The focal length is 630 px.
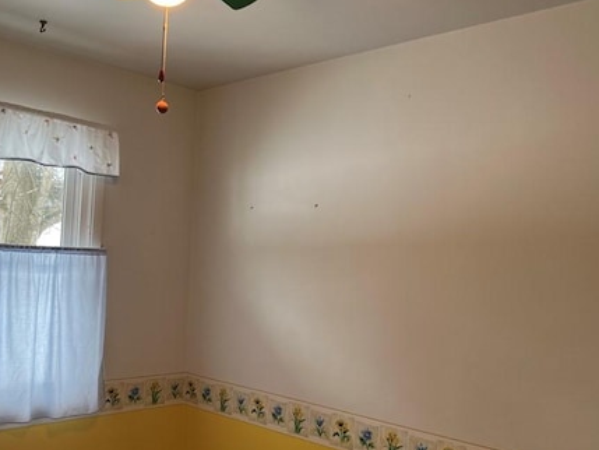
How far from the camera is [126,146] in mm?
3258

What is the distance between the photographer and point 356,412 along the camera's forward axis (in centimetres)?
272

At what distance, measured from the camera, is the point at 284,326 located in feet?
10.0

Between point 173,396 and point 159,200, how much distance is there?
1.09 meters

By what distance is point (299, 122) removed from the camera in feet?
10.2

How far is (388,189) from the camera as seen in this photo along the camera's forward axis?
8.95 feet

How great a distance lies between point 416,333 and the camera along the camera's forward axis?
2.57 m

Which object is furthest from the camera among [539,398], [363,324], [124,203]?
[124,203]

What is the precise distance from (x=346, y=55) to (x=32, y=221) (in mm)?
1647

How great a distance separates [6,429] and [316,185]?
181 centimetres

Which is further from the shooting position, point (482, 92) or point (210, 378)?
point (210, 378)

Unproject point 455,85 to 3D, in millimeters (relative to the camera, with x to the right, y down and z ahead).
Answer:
(617, -550, 2562)

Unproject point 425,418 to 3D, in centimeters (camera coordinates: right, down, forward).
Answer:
(50, 77, 252)

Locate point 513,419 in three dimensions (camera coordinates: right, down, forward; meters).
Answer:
(0.77, 0.70, 2.30)

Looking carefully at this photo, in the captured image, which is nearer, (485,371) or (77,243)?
(485,371)

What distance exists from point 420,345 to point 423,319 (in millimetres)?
107

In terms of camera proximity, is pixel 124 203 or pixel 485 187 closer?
pixel 485 187

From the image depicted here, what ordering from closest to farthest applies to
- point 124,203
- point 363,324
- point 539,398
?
point 539,398 < point 363,324 < point 124,203

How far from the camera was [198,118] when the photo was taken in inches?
143

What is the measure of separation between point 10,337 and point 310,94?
1784 mm

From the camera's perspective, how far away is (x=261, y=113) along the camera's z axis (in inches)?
129

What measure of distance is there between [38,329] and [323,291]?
132cm

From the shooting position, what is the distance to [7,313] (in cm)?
268
